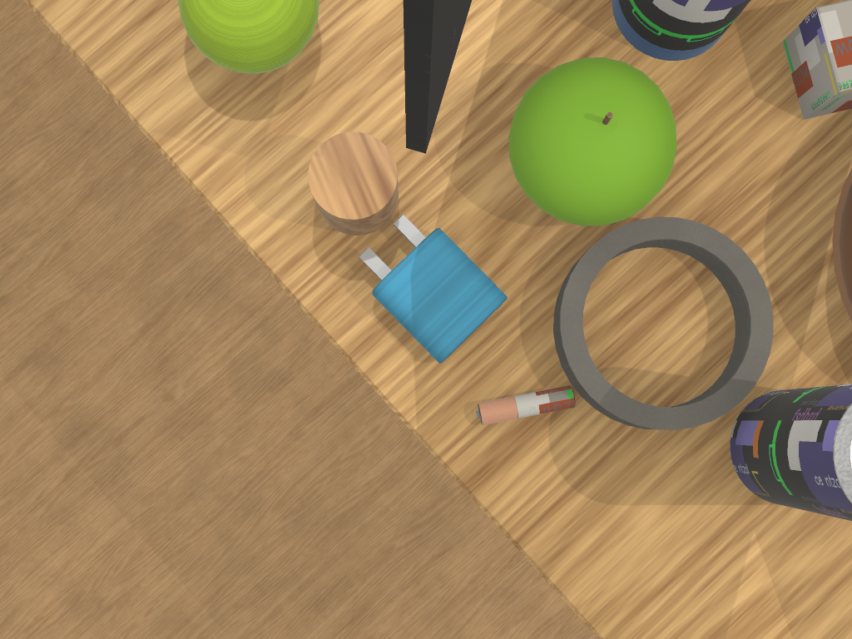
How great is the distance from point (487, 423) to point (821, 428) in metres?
0.16

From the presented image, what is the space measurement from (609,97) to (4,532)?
1.12 meters

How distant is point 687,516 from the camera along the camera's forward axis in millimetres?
508

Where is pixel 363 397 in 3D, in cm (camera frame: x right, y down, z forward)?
(-7.8, 9.7, 135.9)

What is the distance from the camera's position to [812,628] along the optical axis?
0.50 metres

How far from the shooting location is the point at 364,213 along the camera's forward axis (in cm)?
47.8

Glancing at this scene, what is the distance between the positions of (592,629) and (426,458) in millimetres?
853

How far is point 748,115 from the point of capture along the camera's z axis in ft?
1.73

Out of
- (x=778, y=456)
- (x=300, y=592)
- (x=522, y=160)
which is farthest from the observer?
(x=300, y=592)

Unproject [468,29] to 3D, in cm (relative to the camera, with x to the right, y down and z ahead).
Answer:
(2.1, -14.0, 52.8)

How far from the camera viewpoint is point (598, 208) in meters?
0.47

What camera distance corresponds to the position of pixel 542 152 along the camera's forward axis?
46.3 centimetres

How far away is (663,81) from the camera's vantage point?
527mm

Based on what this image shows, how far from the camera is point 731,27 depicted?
1.739 feet

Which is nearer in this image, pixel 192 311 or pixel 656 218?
pixel 656 218

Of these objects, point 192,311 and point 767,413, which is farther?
point 192,311

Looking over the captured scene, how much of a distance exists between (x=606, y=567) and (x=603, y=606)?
1.7 centimetres
